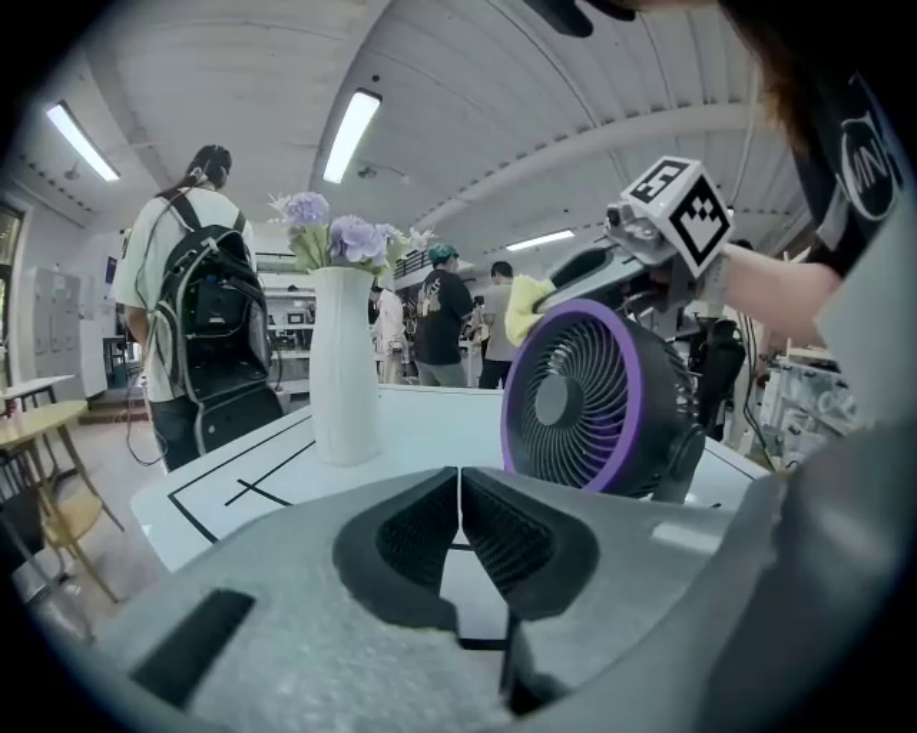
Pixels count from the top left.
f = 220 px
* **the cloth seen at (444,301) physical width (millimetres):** 309
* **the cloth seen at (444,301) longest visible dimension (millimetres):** 614
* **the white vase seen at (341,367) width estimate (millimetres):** 78
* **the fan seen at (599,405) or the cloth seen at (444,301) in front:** fan
